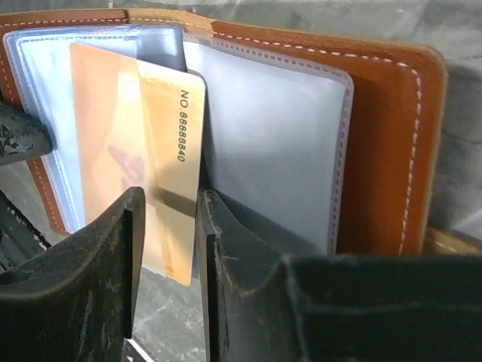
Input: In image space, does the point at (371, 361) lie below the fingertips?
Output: Yes.
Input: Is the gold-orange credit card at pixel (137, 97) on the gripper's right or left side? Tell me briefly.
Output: It's left for the gold-orange credit card at pixel (137, 97).
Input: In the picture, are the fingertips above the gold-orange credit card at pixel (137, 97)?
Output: No.
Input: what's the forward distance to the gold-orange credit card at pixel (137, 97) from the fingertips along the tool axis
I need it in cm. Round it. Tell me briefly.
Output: Still 2 cm.
